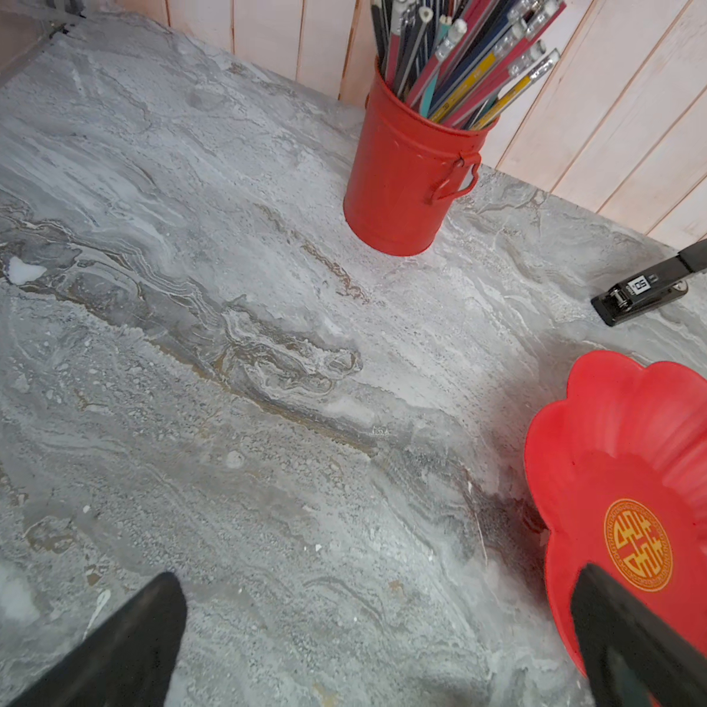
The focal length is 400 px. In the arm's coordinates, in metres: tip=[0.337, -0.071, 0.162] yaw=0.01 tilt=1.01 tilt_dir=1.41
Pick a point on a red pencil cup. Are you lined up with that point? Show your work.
Red pencil cup: pixel (414, 160)
Where the gripper would land if it went straight down: (300, 602)
Gap right in the image ≈ 0.042 m
Gap up in the image ≈ 0.244 m
Image right, in the arm's axes = (cos(yaw), sin(yaw)) = (cos(0.01), sin(0.01)) = (1.000, 0.010)
Image up, in the arm's axes = (-sin(yaw), cos(yaw)) = (-0.010, 1.000)
Move = gap right × image right + gap up × image up = 0.042 × (1.000, 0.010) + 0.244 × (-0.010, 1.000) = (0.040, 0.244) m
Goal = tip + move = (0.337, -0.071) + (0.040, 0.244) = (0.377, 0.173) m
Length of the move = √(0.040² + 0.244²) = 0.247 m
Lined up (within 0.02 m)? 0.247 ≥ 0.02, so no
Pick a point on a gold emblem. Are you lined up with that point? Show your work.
Gold emblem: pixel (638, 543)
Where the gripper would land if it went straight down: (300, 602)
Gap right in the image ≈ 0.241 m
Gap up in the image ≈ 0.035 m
Image right, in the arm's axes = (cos(yaw), sin(yaw)) = (cos(0.01), sin(0.01)) = (1.000, 0.010)
Image up, in the arm's axes = (-sin(yaw), cos(yaw)) = (-0.010, 1.000)
Move = gap right × image right + gap up × image up = 0.241 × (1.000, 0.010) + 0.035 × (-0.010, 1.000) = (0.241, 0.037) m
Goal = tip + move = (0.337, -0.071) + (0.241, 0.037) = (0.578, -0.034) m
Length of the move = √(0.241² + 0.037²) = 0.244 m
Lined up (within 0.02 m)? 0.244 ≥ 0.02, so no
